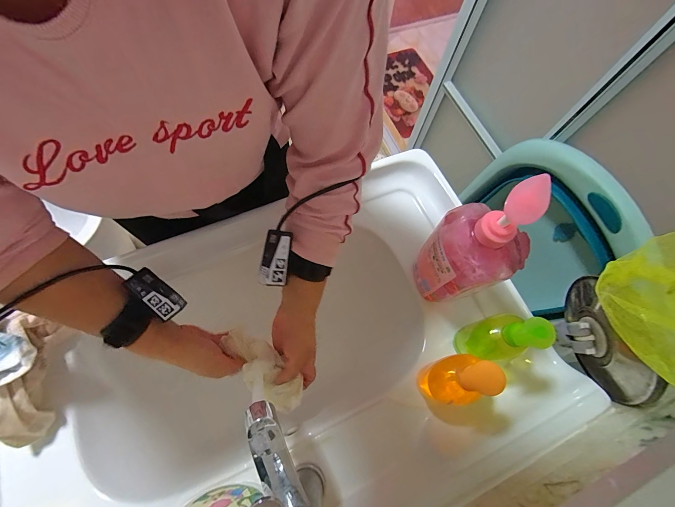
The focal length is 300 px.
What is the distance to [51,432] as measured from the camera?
1.332ft

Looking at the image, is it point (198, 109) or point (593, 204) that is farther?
point (593, 204)

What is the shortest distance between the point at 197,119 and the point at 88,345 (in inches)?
17.15

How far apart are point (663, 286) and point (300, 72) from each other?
0.427 m

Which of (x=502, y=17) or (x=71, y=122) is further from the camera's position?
(x=502, y=17)

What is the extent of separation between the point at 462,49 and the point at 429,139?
0.300 metres

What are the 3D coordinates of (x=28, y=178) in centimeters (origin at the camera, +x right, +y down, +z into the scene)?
(-23.0, -5.6, 22.1)

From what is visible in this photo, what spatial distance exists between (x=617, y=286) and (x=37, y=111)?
567mm

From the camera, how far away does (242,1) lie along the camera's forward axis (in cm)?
18.5

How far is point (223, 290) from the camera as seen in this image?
62.1 cm

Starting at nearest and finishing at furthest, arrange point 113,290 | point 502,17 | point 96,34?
1. point 96,34
2. point 113,290
3. point 502,17

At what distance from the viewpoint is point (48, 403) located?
0.405m

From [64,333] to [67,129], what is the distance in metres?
0.367

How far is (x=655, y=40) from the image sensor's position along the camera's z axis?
0.471m

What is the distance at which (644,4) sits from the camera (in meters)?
0.453

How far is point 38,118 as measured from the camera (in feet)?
0.661

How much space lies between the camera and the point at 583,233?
0.638 m

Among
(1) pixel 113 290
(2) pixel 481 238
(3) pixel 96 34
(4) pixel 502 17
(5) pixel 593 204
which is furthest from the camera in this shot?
(4) pixel 502 17

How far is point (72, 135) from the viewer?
22.3 cm

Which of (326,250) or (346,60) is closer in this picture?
(346,60)

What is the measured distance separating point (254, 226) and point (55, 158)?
41.9 cm

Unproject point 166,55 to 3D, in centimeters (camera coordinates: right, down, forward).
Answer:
(-11.5, -13.3, 20.0)

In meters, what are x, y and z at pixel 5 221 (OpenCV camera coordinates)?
(-0.300, -0.029, 0.268)
